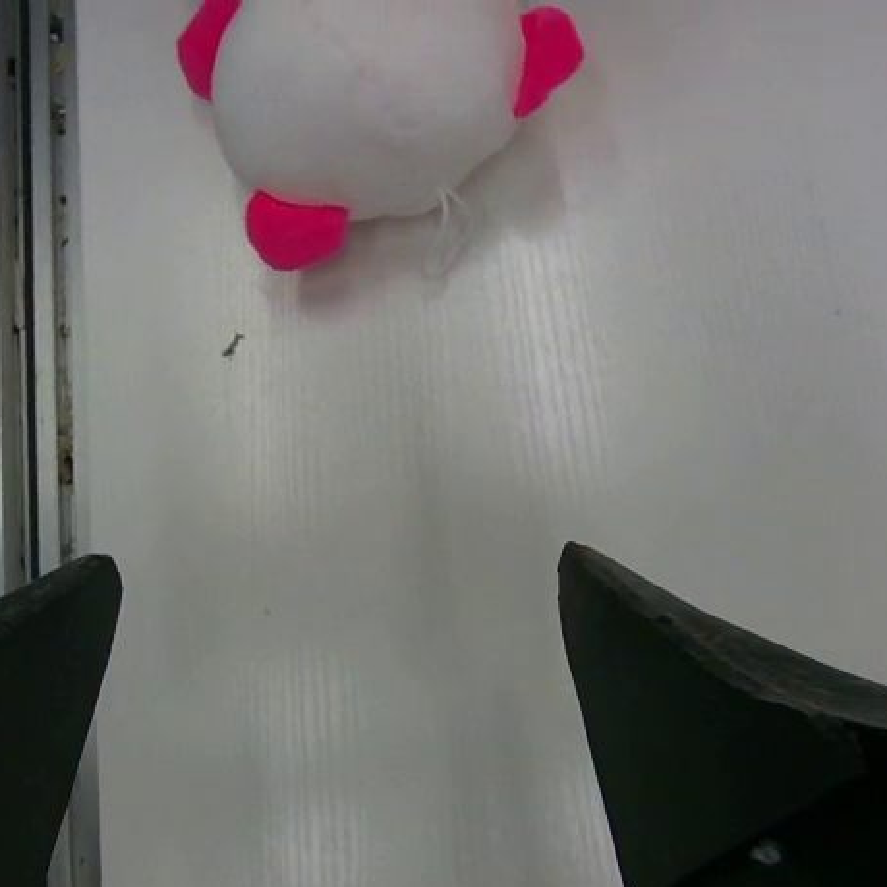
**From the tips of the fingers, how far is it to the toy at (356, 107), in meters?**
I estimate 0.182 m.

